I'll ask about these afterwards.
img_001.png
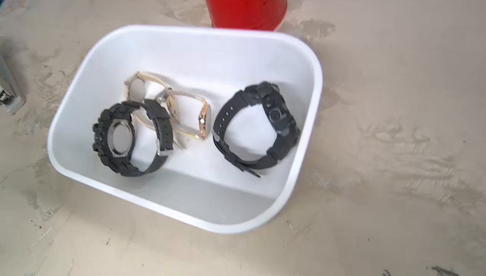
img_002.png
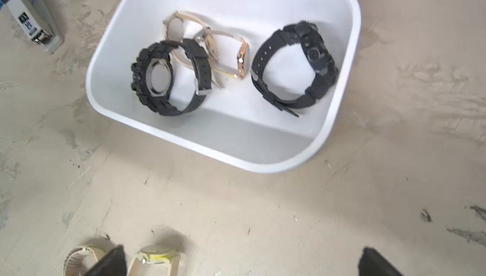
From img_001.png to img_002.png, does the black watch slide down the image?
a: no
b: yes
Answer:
a
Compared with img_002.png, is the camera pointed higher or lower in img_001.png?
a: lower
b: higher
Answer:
b
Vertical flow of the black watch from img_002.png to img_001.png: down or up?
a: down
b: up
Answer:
a
